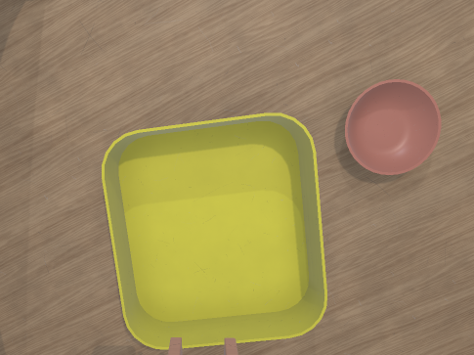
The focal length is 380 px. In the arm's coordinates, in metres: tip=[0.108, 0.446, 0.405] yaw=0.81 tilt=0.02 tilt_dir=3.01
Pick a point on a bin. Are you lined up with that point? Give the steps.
Bin: pixel (217, 231)
Going straight down, the gripper lands at: (206, 223)
Offset right in the picture ≈ 0.015 m
Offset up in the picture ≈ -0.011 m
Picture right, in the arm's axes = (cos(yaw), sin(yaw)) = (cos(0.81), sin(0.81)) = (0.689, 0.724)
Picture up, in the arm's axes = (-sin(yaw), cos(yaw)) = (-0.724, 0.689)
Move = offset right · picture right + offset up · picture up = 0.015 · (0.689, 0.724) + (-0.011) · (-0.724, 0.689) = (0.018, 0.003) m
Target = tip + move = (0.108, 0.446) + (0.018, 0.003) = (0.126, 0.449) m
Length of the move = √(0.018² + 0.003²) = 0.018 m
Lined up (within 0.02 m)? 0.018 < 0.02, so yes
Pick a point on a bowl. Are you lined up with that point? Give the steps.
Bowl: pixel (393, 127)
Going straight down, the gripper lands at: (206, 223)
Offset right in the picture ≈ 0.221 m
Offset up in the picture ≈ 0.116 m
Picture right, in the arm's axes = (cos(yaw), sin(yaw)) = (cos(0.81), sin(0.81)) = (0.689, 0.724)
Picture up, in the arm's axes = (-sin(yaw), cos(yaw)) = (-0.724, 0.689)
Move = offset right · picture right + offset up · picture up = 0.221 · (0.689, 0.724) + 0.116 · (-0.724, 0.689) = (0.068, 0.240) m
Target = tip + move = (0.108, 0.446) + (0.068, 0.240) = (0.176, 0.686) m
Length of the move = √(0.068² + 0.240²) = 0.249 m
Lined up (within 0.02 m)? 0.249 ≥ 0.02, so no
